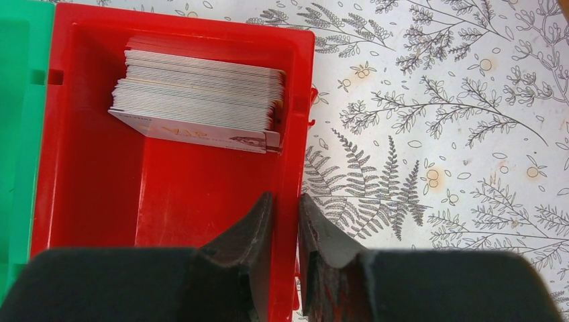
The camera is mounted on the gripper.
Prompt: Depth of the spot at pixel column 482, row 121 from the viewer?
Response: 21.9 cm or so.

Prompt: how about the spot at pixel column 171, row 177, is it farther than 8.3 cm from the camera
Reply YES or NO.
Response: YES

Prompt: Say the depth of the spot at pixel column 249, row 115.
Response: About 14.7 cm from the camera.

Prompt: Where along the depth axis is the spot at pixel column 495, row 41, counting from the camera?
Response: Depth: 22.0 cm.

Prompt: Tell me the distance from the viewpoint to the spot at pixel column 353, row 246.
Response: The camera is 8.0 cm from the spot at pixel column 353, row 246.

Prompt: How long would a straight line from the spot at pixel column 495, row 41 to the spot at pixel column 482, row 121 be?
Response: roughly 6.2 cm

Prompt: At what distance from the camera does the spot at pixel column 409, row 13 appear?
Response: I'd estimate 21.8 cm.

